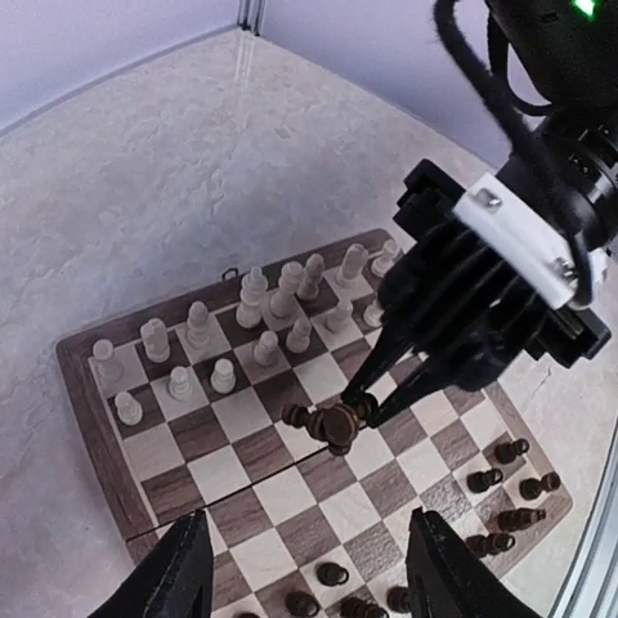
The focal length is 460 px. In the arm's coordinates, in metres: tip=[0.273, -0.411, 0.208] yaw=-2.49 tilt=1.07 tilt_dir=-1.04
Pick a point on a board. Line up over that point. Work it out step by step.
Board: pixel (291, 505)
Where the gripper would land: (247, 563)
Gap right in the picture ≈ 0.026 m
Gap up in the picture ≈ 0.037 m
Picture right, in the arm's axes = (cos(yaw), sin(yaw)) = (cos(-2.49), sin(-2.49)) = (-0.795, -0.606)
Picture up, in the arm's axes = (-sin(yaw), cos(yaw)) = (0.606, -0.795)
Move = gap right × picture right + gap up × picture up = 0.026 × (-0.795, -0.606) + 0.037 × (0.606, -0.795) = (0.002, -0.045) m
New position = tip + move = (0.273, -0.411) + (0.002, -0.045) = (0.275, -0.456) m
Length of the move = √(0.002² + (-0.045)²) = 0.045 m
Lined up before the move (within 0.02 m)? 0.045 ≥ 0.02, so no
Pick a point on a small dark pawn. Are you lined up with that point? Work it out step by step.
Small dark pawn: pixel (531, 488)
Where the gripper would land: (247, 563)
Gap right in the picture ≈ 0.198 m
Gap up in the picture ≈ 0.039 m
Picture right, in the arm's axes = (cos(yaw), sin(yaw)) = (cos(-2.49), sin(-2.49)) = (-0.795, -0.606)
Picture up, in the arm's axes = (-sin(yaw), cos(yaw)) = (0.606, -0.795)
Move = gap right × picture right + gap up × picture up = 0.198 × (-0.795, -0.606) + 0.039 × (0.606, -0.795) = (-0.134, -0.151) m
New position = tip + move = (0.273, -0.411) + (-0.134, -0.151) = (0.139, -0.562) m
Length of the move = √((-0.134)² + (-0.151)²) = 0.202 m
Lined up (within 0.02 m)? 0.202 ≥ 0.02, so no
